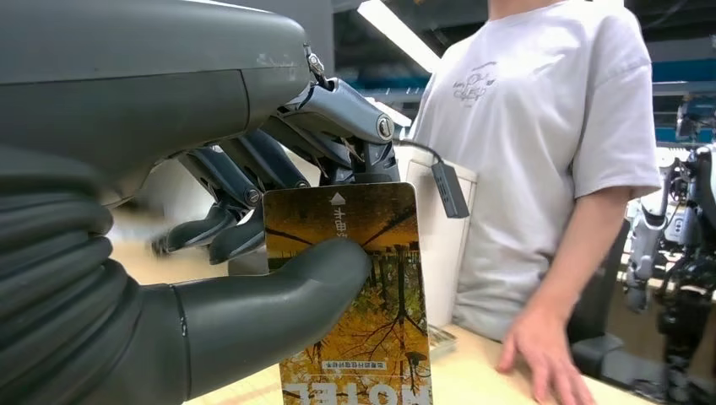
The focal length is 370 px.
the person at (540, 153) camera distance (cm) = 54.7
